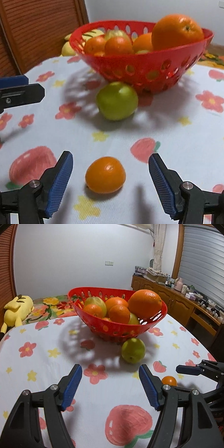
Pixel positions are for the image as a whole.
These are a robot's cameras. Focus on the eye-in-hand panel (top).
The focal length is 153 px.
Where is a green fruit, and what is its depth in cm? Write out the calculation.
Location: (117, 100)
Edges: (98, 108), (136, 93)
Apparent size = √((136 - 98)² + (108 - 93)²) = 41 px
True size ≈ 5.2 cm
Distance from the camera = focal length · true size / apparent size = 153 · 5.2 / 41 = 19.4 cm
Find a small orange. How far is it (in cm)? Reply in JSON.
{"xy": [105, 175], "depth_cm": 12.3}
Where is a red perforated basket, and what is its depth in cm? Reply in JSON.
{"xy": [146, 59], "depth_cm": 14.9}
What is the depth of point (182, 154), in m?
0.15
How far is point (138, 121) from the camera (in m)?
0.20
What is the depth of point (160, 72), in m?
0.17
